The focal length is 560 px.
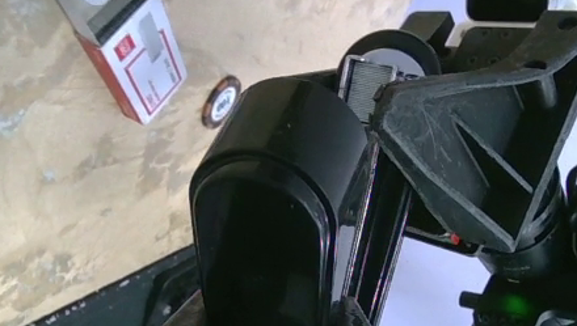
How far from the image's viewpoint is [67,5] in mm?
225

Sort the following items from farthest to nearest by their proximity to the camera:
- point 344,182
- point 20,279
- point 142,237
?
point 142,237 > point 20,279 > point 344,182

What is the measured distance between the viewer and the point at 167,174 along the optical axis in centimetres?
38.4

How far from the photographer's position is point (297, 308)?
0.350 feet

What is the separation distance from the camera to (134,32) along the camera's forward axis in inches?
9.84

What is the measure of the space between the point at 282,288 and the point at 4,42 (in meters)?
0.165

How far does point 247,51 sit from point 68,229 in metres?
0.165

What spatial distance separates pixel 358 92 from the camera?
6.89 inches

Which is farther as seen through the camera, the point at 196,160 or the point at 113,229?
the point at 196,160

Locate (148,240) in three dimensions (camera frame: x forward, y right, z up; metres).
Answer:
(0.414, -0.102, -0.057)

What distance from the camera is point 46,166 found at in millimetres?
270

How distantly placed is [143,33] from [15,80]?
58mm

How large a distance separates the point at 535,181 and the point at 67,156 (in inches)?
8.37

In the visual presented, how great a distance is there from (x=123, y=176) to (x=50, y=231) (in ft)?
0.177

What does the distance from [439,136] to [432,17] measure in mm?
104

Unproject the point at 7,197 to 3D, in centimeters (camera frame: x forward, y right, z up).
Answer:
(25.7, -12.7, -1.6)

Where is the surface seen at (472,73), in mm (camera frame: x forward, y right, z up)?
(189, 62, 29)

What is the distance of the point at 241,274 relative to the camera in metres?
0.105

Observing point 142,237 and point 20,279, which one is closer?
point 20,279

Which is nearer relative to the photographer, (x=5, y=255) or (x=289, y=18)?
(x=5, y=255)

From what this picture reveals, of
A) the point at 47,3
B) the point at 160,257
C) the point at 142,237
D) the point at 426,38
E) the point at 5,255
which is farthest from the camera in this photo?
the point at 160,257

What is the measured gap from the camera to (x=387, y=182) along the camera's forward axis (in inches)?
7.20

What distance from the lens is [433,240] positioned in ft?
0.740
